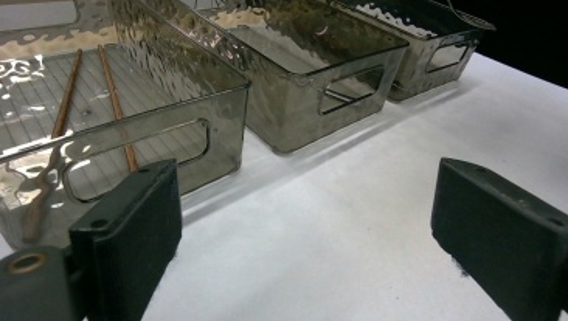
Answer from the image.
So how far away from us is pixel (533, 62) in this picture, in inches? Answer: 23.8 in, roughly.
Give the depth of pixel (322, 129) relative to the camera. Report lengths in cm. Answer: 29.9 cm from the camera.
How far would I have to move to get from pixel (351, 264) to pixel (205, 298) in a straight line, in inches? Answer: Approximately 3.6 in.
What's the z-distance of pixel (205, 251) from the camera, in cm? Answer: Approximately 20.8 cm.
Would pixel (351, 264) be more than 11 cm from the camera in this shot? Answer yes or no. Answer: Yes
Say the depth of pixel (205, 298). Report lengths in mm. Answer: 187 mm, roughly.
